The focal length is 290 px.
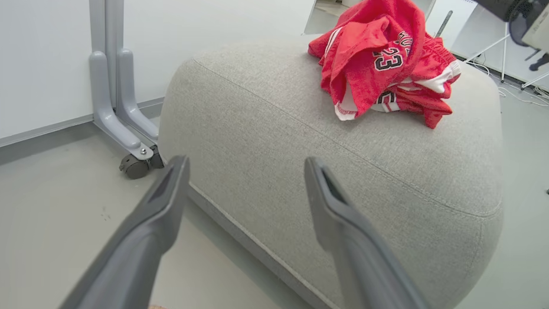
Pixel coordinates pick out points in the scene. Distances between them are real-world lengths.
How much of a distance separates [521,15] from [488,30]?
3570mm

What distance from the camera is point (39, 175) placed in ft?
1.842

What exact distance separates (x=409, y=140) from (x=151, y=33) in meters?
0.633

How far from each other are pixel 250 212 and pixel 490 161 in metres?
0.344

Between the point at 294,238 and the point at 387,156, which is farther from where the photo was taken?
the point at 294,238

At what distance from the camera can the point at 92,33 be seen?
0.571m

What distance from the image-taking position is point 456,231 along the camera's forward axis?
34.1cm

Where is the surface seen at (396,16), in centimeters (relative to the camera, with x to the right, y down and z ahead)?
(16.0, -18.1, 39.6)

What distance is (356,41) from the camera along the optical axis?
38.0 cm

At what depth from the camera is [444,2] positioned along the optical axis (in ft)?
9.357

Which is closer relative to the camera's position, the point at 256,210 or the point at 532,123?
the point at 256,210

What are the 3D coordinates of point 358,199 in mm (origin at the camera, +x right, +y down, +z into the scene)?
(100, 55, 365)

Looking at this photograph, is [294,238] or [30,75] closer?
[294,238]

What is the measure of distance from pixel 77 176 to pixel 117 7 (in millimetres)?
383

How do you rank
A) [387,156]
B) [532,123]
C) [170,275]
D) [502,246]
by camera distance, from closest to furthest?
1. [387,156]
2. [170,275]
3. [502,246]
4. [532,123]

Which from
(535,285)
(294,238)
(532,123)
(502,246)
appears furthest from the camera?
(532,123)

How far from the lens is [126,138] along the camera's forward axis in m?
0.638

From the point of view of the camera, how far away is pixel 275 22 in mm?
1131

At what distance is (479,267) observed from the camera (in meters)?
0.354

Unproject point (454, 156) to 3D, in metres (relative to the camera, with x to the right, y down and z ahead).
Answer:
(0.227, 0.002, 0.393)

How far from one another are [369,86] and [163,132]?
0.366 meters

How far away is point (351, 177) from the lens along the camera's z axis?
369 millimetres

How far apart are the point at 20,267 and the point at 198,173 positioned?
326 millimetres
